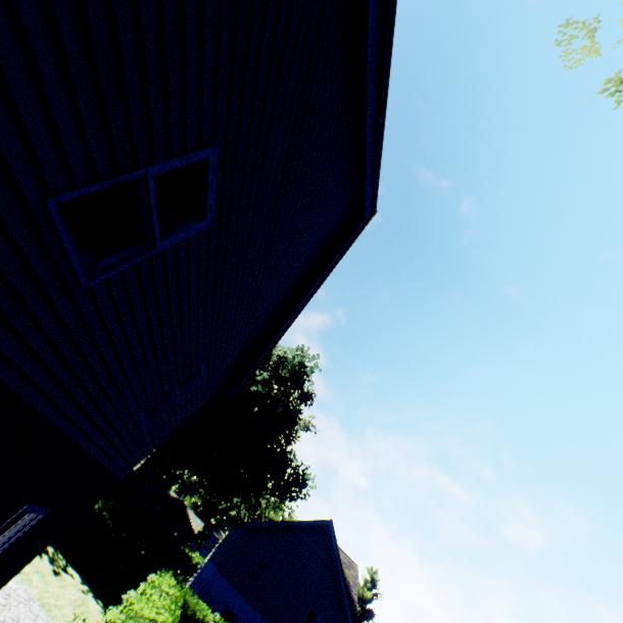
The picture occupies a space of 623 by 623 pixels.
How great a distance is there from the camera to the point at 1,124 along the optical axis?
187 cm

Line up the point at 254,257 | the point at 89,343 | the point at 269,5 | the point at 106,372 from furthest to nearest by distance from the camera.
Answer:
1. the point at 254,257
2. the point at 106,372
3. the point at 89,343
4. the point at 269,5

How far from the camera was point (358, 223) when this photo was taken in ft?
27.8

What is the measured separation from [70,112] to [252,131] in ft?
6.00

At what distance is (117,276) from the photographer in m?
3.40

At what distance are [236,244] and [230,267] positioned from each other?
0.47 metres

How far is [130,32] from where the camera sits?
2.06m

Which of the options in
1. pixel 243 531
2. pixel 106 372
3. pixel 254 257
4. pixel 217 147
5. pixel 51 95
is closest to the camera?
pixel 51 95

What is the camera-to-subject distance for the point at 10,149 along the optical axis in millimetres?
1984

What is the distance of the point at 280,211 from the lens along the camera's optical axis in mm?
5327

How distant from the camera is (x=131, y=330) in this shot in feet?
13.9

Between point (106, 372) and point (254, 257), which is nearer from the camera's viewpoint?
point (106, 372)

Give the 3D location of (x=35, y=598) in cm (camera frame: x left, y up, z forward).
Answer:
(831, -863, 996)

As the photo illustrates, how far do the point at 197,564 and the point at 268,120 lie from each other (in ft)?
170

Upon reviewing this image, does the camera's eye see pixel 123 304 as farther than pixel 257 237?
No

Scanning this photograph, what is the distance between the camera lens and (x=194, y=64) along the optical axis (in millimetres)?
2531

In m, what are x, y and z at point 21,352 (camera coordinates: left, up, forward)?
(2.69, -0.38, 3.08)

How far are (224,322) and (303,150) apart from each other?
3.58m

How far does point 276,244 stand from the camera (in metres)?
6.08

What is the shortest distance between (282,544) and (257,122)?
3008 centimetres

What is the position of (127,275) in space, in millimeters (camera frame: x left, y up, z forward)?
(1955, 388, 3492)

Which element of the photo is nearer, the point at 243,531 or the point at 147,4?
the point at 147,4

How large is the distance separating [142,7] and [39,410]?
4.10 meters
